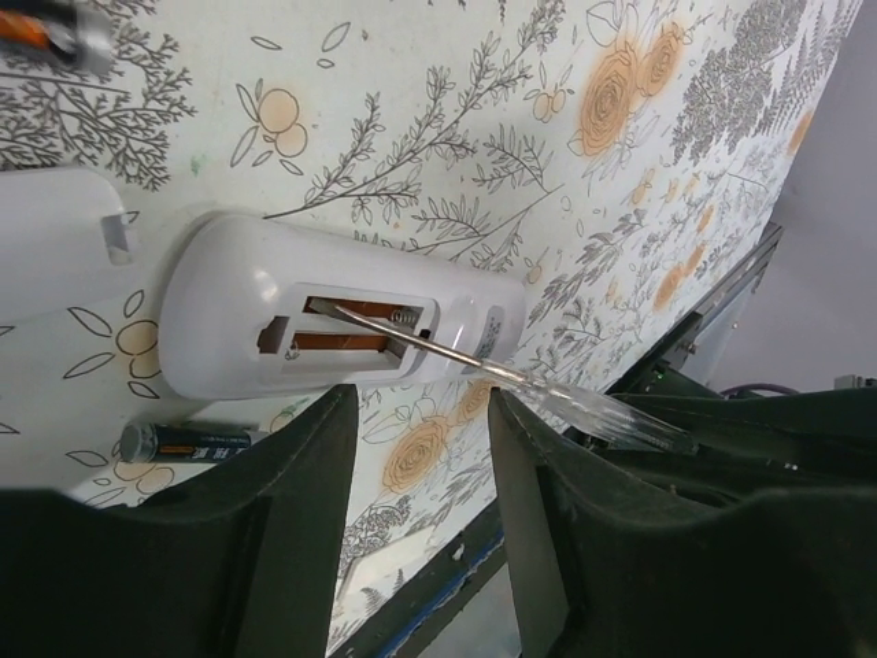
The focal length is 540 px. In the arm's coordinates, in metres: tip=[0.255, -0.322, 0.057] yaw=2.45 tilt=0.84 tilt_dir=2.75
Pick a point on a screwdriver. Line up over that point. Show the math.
Screwdriver: pixel (592, 411)
Where the gripper would land: (378, 369)
Offset right in the picture ≈ 0.046 m
Offset up in the picture ≈ -0.018 m
Picture right, in the arm's axes = (cos(yaw), sin(yaw)) = (cos(2.45), sin(2.45)) = (-0.770, 0.638)
Picture up, in the arm's axes = (-sin(yaw), cos(yaw)) = (-0.638, -0.770)
Move = offset right · picture right + offset up · picture up = 0.046 · (-0.770, 0.638) + (-0.018) · (-0.638, -0.770) = (-0.024, 0.043) m
Goal = tip + move = (0.255, -0.322) + (-0.024, 0.043) = (0.231, -0.279) m
Length of the move = √((-0.024)² + 0.043²) = 0.049 m
Lined up to begin with (within 0.02 m)? 0.049 ≥ 0.02, so no
